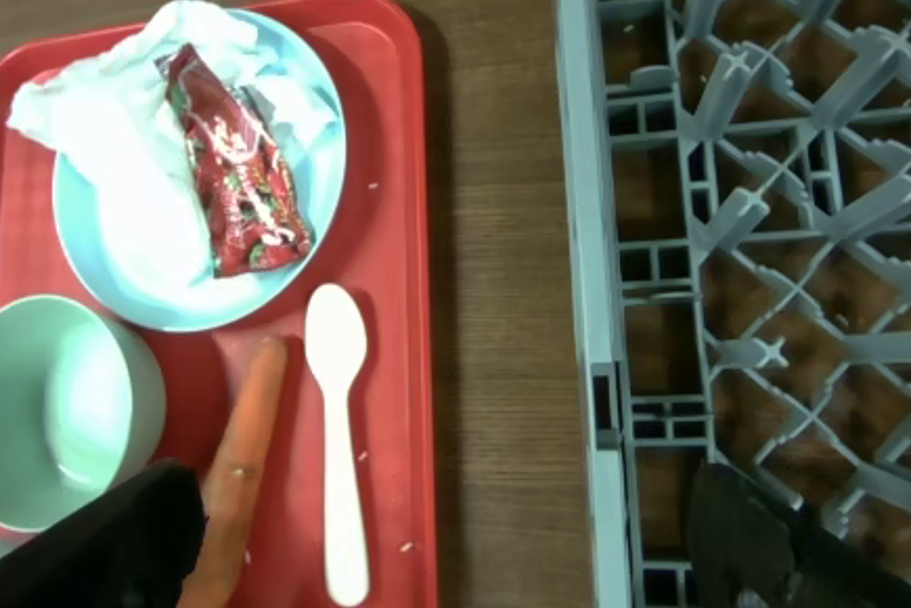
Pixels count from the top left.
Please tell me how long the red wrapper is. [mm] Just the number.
108
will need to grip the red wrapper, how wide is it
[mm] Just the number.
48
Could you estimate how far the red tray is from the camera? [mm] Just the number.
390
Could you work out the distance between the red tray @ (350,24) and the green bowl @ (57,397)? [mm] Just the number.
278
